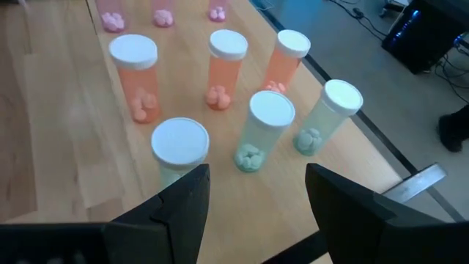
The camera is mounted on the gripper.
[request] Horizontally in the camera view, the space between the orange bottle seen at (133, 48) and the cap seen at (294, 43) lies on which side of the orange bottle seen at (133, 48), left or right?
[reply] right
[request] When passing the cap seen at (294, 43) over to the orange bottle seen at (133, 48), does the object travel rightward in the photo?
[reply] no
